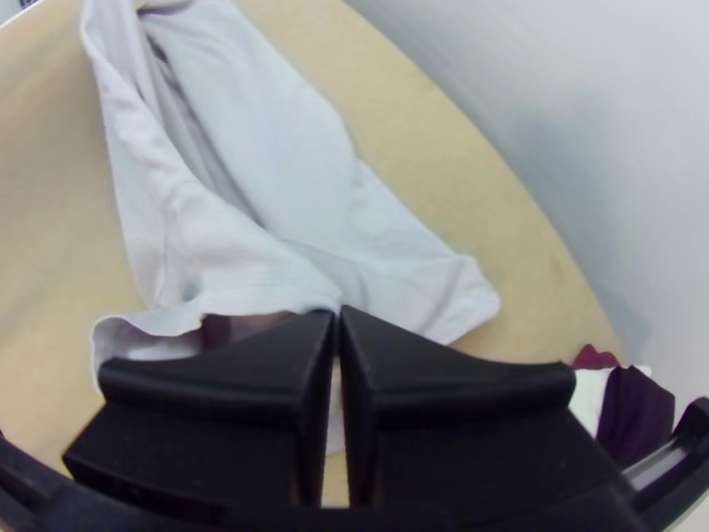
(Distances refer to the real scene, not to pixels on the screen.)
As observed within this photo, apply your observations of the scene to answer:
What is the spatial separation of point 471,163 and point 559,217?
0.820 ft

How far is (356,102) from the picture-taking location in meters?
0.364

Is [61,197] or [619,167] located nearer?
[61,197]

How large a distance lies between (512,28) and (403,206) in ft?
1.113

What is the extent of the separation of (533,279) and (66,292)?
503mm

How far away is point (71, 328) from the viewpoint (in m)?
0.227

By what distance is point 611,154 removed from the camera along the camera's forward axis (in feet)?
1.200

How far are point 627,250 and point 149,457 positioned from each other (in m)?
0.615

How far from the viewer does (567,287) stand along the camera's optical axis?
38.3 cm

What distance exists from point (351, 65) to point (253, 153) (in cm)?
19.3

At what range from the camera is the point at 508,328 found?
0.343 meters

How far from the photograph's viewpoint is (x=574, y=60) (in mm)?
324

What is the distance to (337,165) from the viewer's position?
0.323 meters

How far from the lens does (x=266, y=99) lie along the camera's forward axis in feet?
1.077

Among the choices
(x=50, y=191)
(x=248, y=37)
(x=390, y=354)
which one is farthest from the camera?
(x=248, y=37)

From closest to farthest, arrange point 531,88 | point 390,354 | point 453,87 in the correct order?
point 390,354 < point 531,88 < point 453,87

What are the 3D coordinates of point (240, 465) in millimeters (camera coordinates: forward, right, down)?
(34, -13, 24)

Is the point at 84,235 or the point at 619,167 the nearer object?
the point at 84,235

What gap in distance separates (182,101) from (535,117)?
49.3 centimetres

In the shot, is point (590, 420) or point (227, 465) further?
point (590, 420)

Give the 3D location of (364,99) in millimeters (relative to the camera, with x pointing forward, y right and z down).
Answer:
(369, 14, -196)

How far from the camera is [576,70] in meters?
0.332

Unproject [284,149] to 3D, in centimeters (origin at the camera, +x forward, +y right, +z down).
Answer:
(31.2, -6.9, -11.4)
